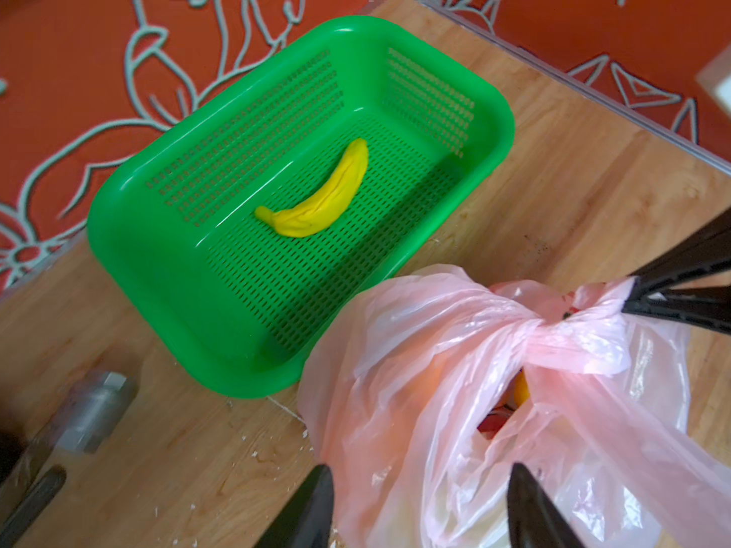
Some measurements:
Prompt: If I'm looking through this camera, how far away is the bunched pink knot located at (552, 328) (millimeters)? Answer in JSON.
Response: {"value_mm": 170}

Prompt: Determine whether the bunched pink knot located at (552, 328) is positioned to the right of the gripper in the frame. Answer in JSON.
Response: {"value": true}

